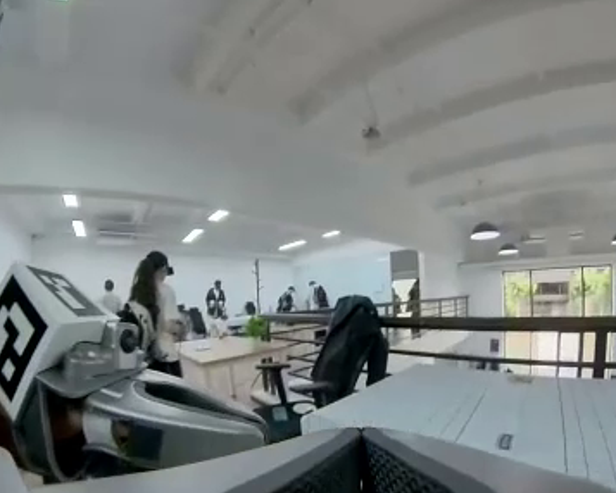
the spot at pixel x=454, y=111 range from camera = 2.91 m
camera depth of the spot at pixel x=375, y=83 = 2.69 m
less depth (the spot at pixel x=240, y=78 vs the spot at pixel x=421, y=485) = the spot at pixel x=421, y=485
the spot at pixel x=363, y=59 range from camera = 2.39 m
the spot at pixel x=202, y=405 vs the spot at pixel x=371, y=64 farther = the spot at pixel x=371, y=64
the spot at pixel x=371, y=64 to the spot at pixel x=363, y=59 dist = 0.11 m
